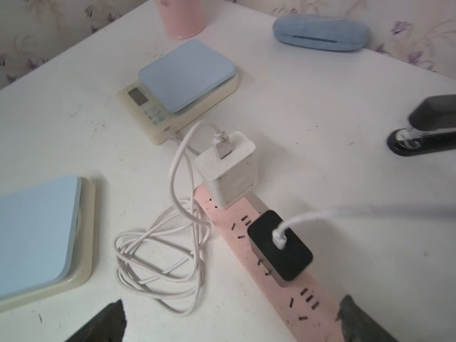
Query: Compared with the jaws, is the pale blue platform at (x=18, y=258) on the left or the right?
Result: Left.
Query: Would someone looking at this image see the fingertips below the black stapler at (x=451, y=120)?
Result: Yes.
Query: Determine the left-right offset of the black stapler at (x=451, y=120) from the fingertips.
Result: 23.3 centimetres right.
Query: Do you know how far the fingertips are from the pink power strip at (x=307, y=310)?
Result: 11.9 centimetres.
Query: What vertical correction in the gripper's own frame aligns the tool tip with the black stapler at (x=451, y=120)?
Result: 4.9 centimetres up.
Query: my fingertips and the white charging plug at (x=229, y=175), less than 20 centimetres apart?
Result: Yes.
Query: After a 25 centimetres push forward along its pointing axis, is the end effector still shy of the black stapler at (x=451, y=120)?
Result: No.
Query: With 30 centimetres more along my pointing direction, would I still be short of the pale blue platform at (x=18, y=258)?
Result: No.
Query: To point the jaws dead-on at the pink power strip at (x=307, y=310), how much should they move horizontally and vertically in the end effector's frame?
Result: 6.6 centimetres right and 7.8 centimetres down.
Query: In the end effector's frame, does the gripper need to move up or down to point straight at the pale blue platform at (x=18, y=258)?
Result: Down.
